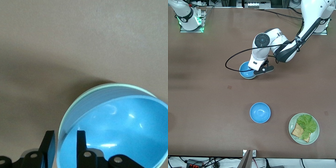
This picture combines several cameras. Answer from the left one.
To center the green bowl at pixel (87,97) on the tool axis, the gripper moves 2.2 cm to the right and 3.3 cm up.
